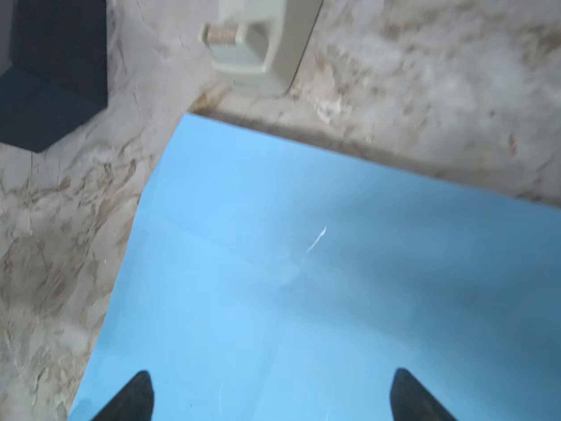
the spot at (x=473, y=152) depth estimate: 5 inches
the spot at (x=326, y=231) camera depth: 7 inches
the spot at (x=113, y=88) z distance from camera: 11 inches
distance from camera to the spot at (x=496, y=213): 5 inches
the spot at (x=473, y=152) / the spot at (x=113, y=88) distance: 12 inches
